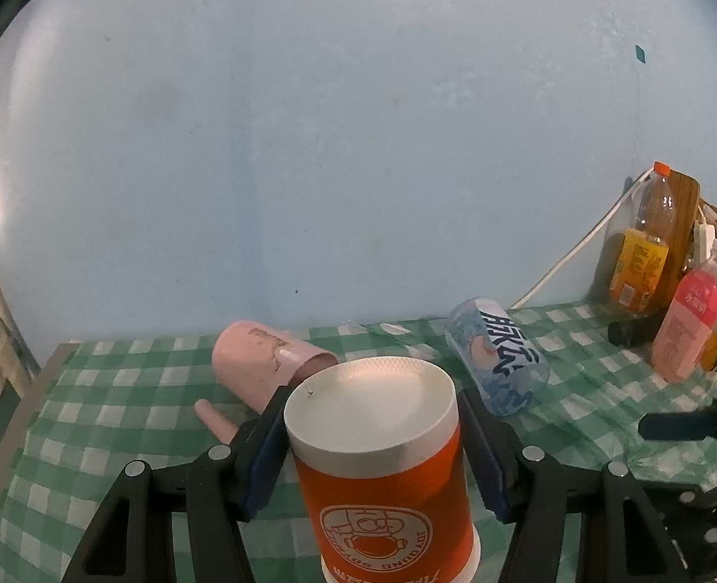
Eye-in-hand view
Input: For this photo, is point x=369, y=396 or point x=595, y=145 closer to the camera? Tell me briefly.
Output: Going with point x=369, y=396.
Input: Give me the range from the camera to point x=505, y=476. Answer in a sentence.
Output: Its depth is about 6.4 cm.
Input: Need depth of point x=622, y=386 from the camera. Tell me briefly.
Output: 25.5 cm.
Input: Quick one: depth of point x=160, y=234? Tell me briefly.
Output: Depth: 29.1 cm.
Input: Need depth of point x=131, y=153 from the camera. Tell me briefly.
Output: Somewhere near 24.2 cm.
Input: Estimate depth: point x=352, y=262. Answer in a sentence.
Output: It's about 34.5 cm away.
